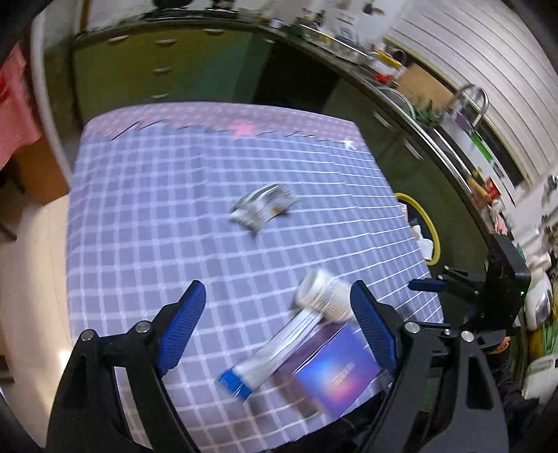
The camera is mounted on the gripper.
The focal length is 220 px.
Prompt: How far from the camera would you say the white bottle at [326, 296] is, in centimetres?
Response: Approx. 22.4 cm

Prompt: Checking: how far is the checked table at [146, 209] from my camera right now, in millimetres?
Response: Approx. 241 mm

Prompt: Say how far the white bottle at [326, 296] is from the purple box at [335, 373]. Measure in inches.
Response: Approx. 3.4 in

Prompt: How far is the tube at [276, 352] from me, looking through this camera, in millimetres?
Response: Approx. 190 mm

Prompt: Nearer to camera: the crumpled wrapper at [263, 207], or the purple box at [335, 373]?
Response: The purple box

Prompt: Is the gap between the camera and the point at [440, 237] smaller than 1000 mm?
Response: Yep

